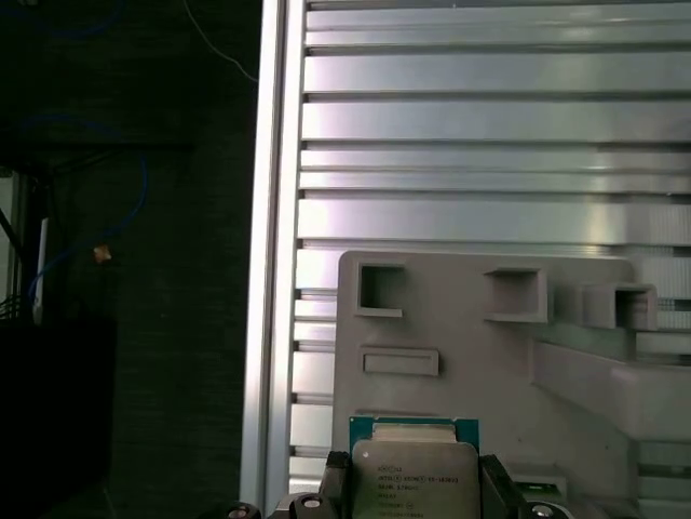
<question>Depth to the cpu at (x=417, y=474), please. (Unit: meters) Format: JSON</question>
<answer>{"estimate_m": 0.126}</answer>
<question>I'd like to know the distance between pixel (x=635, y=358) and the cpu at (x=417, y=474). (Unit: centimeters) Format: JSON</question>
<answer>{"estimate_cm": 26.1}</answer>
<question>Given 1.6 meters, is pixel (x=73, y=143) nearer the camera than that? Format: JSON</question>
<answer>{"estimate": true}</answer>
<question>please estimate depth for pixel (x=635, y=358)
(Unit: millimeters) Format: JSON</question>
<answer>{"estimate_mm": 306}</answer>
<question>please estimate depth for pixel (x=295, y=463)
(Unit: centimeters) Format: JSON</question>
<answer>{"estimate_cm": 32.3}</answer>
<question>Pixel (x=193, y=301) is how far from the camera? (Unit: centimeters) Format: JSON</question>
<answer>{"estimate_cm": 116.7}</answer>
